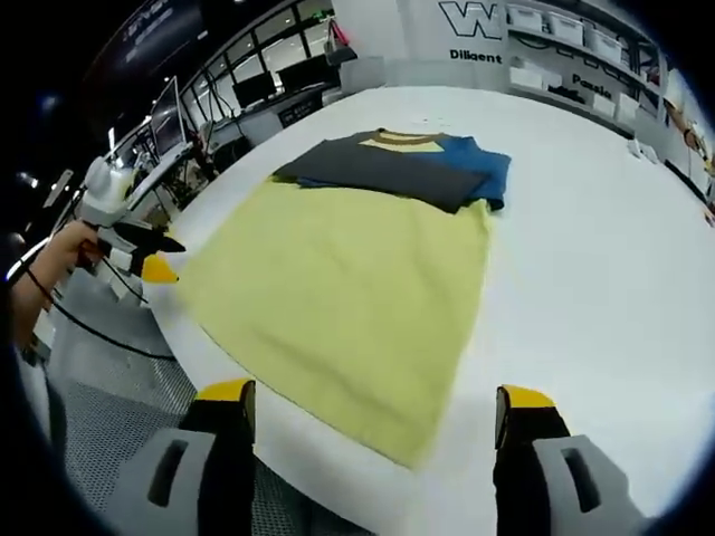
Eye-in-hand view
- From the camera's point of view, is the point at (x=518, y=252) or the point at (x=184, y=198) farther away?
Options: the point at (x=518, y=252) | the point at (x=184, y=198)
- the point at (x=184, y=198)
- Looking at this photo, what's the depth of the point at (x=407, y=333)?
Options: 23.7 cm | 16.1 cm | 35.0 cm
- 16.1 cm
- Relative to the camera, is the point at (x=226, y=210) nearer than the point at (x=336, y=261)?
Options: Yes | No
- No
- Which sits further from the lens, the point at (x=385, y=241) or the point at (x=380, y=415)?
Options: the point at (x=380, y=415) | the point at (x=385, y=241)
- the point at (x=385, y=241)
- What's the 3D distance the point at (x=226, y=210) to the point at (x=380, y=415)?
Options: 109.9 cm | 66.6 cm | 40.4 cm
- 40.4 cm
